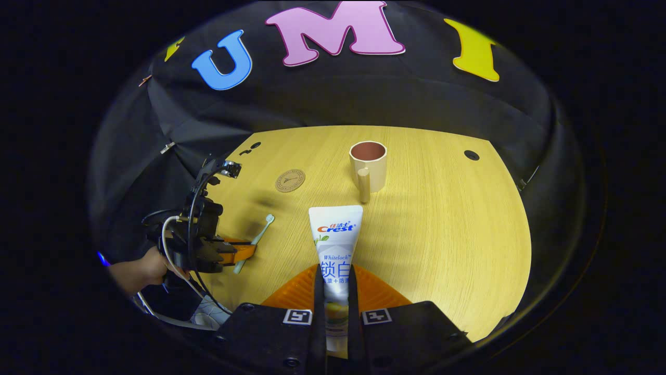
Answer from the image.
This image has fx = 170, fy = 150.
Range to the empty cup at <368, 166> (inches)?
~12.5 in

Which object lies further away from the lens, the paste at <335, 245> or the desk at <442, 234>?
The desk

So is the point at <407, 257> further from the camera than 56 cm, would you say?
No

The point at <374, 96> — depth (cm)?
~44.0 cm

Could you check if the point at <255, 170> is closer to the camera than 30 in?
Yes

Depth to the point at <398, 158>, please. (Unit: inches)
~17.0 in

